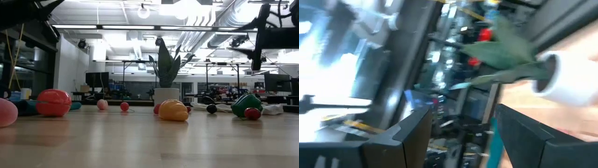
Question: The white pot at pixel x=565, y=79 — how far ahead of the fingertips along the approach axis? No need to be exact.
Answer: Looks like 146 mm.

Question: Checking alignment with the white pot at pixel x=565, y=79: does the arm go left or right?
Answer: That's right.

